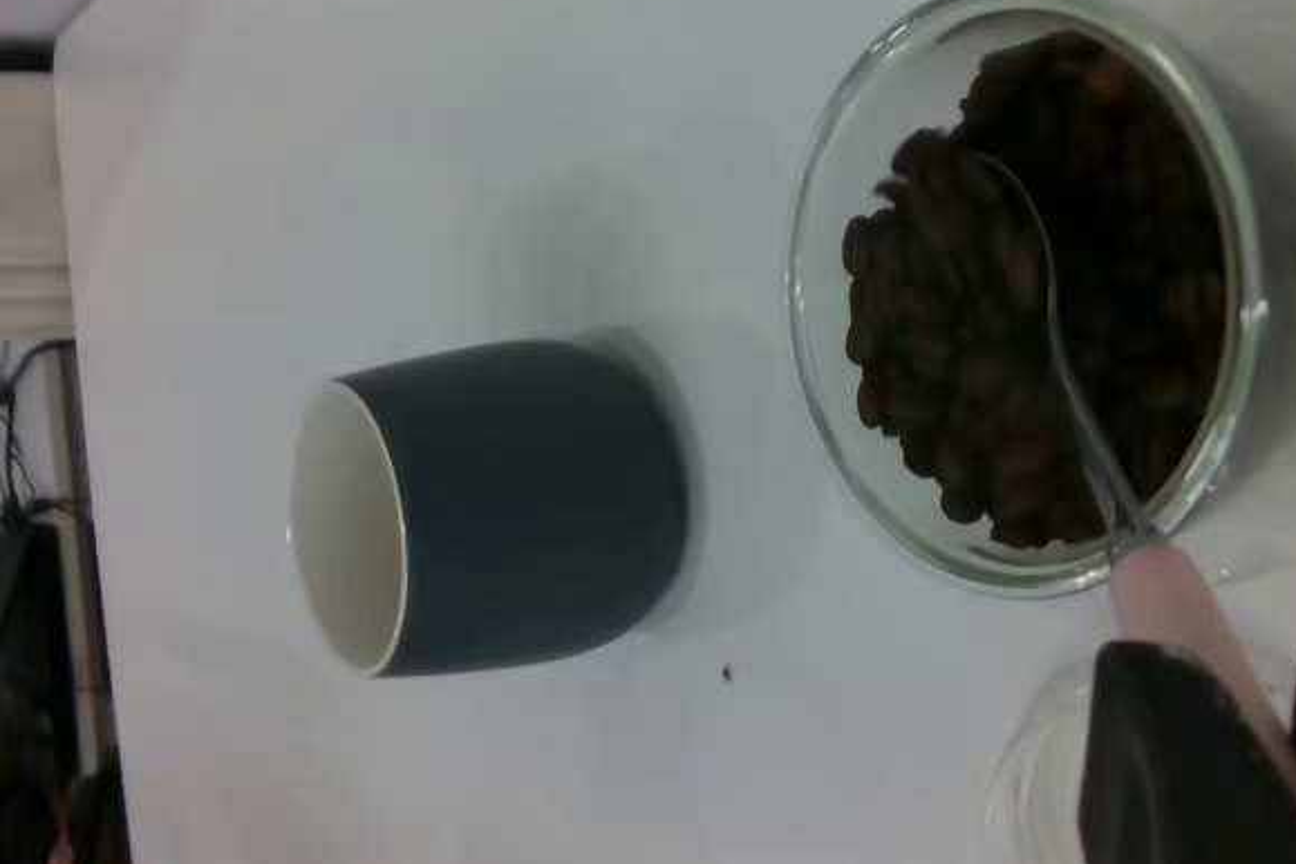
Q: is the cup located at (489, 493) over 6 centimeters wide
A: Yes.
